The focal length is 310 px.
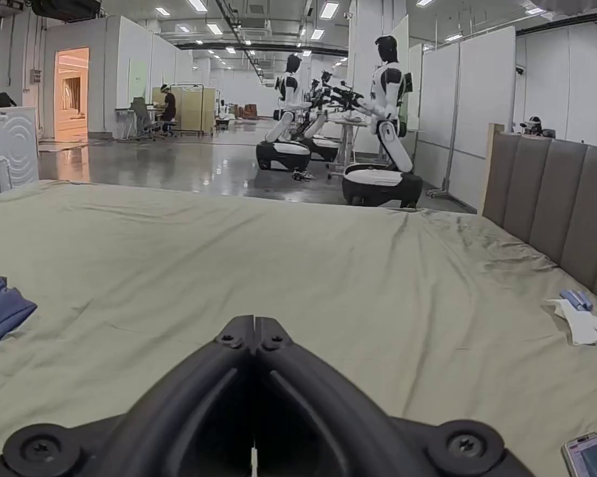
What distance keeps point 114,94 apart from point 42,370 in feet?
25.029

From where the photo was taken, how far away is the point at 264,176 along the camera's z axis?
3.912m

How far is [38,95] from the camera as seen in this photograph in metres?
5.151

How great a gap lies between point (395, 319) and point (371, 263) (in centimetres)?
21.3

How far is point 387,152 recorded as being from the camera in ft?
8.857

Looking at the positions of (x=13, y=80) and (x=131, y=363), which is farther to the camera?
(x=13, y=80)

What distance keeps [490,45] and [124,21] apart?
7.485 metres

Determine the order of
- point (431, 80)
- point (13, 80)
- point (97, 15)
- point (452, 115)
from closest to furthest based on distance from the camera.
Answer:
1. point (452, 115)
2. point (431, 80)
3. point (13, 80)
4. point (97, 15)

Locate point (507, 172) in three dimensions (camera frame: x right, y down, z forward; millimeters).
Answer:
(784, -210, 977)

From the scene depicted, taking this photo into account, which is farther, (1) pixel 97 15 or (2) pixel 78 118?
(2) pixel 78 118

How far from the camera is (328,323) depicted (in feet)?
1.597

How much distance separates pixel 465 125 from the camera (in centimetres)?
291.3

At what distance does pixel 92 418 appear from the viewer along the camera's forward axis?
0.249m

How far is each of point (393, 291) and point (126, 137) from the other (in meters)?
7.566

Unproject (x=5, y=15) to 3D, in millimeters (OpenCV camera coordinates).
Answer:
(-6664, -4968, 3475)

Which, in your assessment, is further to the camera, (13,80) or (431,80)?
(13,80)

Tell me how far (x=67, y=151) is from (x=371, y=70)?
6.423 m

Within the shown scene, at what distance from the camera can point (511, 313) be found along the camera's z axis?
523 mm

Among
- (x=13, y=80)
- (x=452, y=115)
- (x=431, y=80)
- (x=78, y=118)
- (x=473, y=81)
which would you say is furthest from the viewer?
(x=78, y=118)

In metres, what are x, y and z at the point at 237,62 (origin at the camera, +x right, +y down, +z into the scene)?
(-1.553, -4.699, 7.239)

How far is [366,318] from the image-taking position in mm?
510

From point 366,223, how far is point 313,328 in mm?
566

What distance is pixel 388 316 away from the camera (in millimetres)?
517
